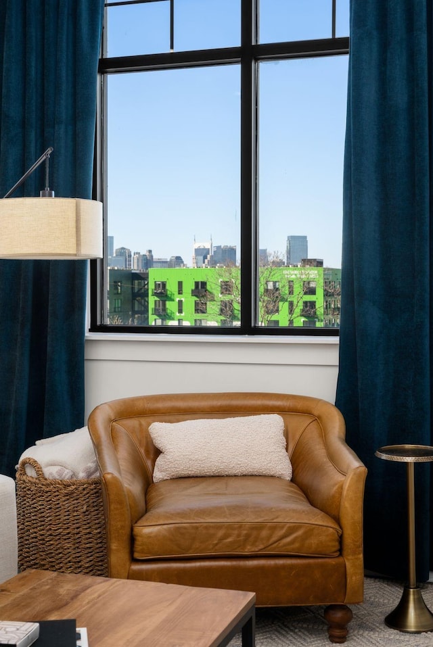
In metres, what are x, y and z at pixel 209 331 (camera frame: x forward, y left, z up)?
(3.59, 0.04, -0.04)

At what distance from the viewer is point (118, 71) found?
12.2ft

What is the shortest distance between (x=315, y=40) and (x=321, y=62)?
11cm

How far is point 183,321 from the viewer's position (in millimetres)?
3678

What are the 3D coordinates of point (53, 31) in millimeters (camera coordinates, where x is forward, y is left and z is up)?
(3492, 802, 1440)

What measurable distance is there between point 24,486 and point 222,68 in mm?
2239

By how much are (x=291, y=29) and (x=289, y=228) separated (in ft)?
3.18

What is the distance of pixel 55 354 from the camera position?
3471 millimetres

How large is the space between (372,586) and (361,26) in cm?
245

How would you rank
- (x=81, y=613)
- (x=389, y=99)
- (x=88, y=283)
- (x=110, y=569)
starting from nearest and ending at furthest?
1. (x=81, y=613)
2. (x=110, y=569)
3. (x=389, y=99)
4. (x=88, y=283)

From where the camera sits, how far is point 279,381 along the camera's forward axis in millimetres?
3393

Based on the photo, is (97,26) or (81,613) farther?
(97,26)

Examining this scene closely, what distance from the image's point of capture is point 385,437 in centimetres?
312

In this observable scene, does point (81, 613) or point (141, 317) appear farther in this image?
point (141, 317)

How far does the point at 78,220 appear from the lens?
2.46m

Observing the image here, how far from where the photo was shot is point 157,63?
362cm

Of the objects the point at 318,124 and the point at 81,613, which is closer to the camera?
the point at 81,613

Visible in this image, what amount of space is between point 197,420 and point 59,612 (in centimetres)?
133

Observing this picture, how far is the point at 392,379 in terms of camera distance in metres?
3.11

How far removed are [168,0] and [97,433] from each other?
2270mm

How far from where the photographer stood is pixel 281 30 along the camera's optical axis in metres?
3.48

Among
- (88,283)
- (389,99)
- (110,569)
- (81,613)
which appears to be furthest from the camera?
(88,283)

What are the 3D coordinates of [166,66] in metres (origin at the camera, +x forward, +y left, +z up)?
(3.66, 0.26, 1.33)
